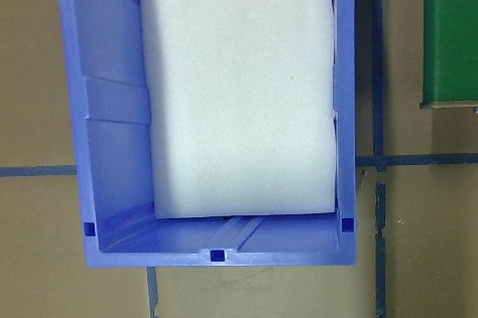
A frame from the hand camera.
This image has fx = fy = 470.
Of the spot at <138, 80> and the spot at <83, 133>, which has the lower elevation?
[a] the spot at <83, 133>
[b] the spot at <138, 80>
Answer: b
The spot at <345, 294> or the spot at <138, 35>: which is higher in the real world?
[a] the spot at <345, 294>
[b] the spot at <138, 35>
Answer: b
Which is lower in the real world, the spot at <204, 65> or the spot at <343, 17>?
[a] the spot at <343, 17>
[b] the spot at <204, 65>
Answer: b
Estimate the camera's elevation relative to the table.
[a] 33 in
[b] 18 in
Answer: b
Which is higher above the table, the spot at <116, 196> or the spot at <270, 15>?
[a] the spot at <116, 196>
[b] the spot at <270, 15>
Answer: a
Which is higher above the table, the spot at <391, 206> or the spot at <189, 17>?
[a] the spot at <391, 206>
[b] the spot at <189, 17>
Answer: b
